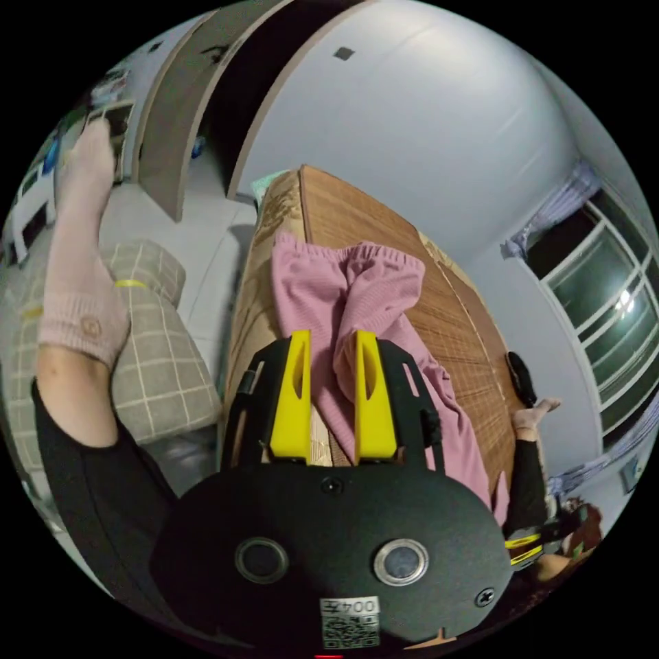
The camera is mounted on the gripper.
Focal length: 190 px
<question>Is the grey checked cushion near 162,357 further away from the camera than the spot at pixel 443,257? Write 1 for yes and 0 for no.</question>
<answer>0</answer>
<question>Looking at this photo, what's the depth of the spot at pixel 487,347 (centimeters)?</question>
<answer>79.8cm</answer>
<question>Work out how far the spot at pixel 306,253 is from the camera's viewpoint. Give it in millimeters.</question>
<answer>354mm</answer>
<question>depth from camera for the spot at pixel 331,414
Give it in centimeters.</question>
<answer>23.9cm</answer>
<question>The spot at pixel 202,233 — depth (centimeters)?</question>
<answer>105.0cm</answer>
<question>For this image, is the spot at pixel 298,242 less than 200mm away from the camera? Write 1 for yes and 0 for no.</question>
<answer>0</answer>
